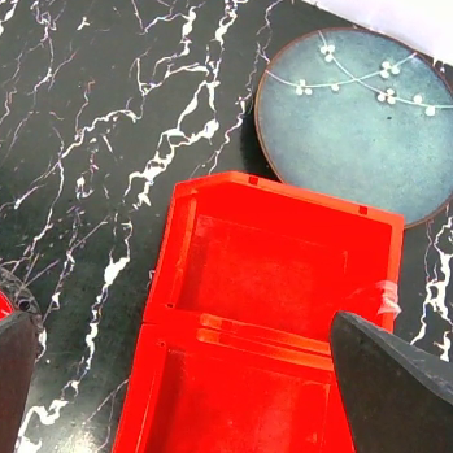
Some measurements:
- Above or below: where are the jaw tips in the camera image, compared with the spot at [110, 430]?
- above
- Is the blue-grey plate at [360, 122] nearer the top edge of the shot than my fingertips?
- yes
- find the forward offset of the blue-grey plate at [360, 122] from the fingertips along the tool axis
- approx. 0.343 m
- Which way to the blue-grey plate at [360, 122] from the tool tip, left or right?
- right
